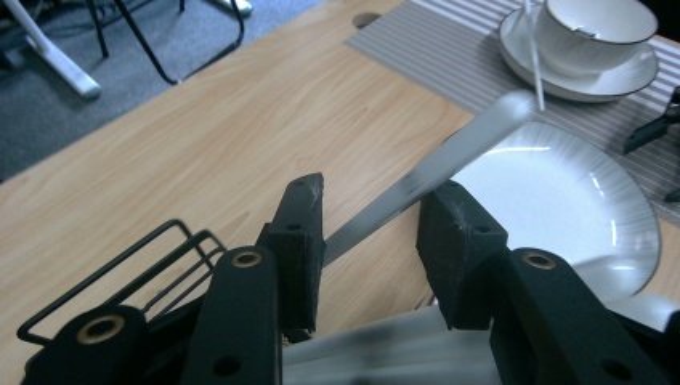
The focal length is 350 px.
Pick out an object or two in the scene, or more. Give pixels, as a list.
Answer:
- metal utensil handle [433,172]

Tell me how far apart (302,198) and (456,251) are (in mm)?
41

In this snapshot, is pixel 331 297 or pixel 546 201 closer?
pixel 331 297

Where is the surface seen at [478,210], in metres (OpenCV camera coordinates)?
(0.034, 0.004, 0.084)

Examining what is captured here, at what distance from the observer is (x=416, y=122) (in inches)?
14.94

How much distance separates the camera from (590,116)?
1.273 feet

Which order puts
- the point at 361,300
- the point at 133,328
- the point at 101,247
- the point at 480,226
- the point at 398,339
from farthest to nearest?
1. the point at 101,247
2. the point at 361,300
3. the point at 398,339
4. the point at 480,226
5. the point at 133,328

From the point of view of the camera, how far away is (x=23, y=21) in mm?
1275

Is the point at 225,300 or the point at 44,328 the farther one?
the point at 44,328

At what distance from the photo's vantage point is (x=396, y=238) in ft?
0.99

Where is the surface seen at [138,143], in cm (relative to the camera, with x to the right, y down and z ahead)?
(-20.7, -5.1, 35.8)

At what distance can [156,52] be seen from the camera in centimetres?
143.7

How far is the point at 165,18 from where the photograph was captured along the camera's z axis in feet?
5.15

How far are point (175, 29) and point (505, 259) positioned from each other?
1.79 m

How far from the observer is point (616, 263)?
0.888 feet

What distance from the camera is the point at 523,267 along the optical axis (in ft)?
0.22

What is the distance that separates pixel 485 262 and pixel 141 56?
1.69 meters

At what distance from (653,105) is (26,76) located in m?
1.88
